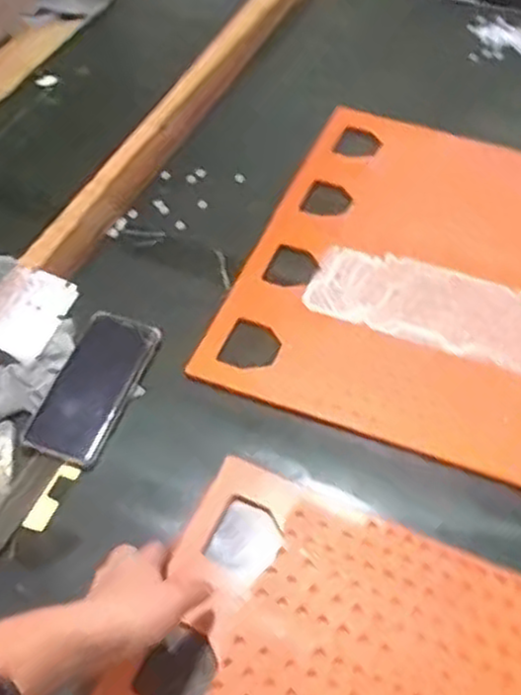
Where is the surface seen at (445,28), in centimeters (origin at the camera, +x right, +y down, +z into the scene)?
(26.8, -46.3, 104.7)

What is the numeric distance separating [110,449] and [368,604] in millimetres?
281

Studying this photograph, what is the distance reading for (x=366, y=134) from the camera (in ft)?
3.23

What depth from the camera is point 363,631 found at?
61.3 centimetres

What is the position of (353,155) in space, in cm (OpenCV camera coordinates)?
(12.2, -24.9, 95.5)

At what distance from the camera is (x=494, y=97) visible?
1.09m

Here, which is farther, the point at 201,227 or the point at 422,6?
the point at 422,6

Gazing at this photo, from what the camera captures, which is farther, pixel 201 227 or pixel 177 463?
pixel 201 227

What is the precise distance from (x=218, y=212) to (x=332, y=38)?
35.4 cm

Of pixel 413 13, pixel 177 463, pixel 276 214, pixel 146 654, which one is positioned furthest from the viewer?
pixel 413 13

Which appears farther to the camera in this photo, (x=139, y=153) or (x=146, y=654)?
(x=139, y=153)

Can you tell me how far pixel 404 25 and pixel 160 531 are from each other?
770 mm

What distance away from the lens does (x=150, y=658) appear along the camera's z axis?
0.61 meters

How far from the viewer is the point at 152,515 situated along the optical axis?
701mm

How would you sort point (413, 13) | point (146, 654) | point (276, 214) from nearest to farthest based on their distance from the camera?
point (146, 654) < point (276, 214) < point (413, 13)

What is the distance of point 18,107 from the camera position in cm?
106.5

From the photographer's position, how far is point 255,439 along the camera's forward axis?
0.74 meters

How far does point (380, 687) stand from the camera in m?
0.59

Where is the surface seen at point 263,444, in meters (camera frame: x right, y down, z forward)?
(0.004, 0.094, 0.738)

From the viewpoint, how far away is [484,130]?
109.8cm

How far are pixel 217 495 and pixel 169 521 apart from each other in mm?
52

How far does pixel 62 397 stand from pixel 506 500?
431mm

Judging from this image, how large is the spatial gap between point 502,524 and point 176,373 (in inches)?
13.72
